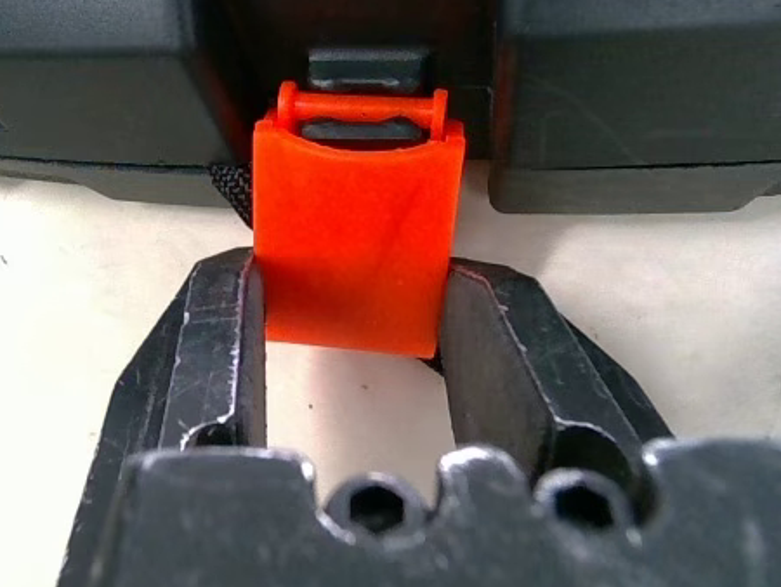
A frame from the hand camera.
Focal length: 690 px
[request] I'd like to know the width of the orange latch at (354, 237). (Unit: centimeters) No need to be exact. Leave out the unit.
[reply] 3
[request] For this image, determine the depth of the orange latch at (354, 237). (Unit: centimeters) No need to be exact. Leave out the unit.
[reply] 10
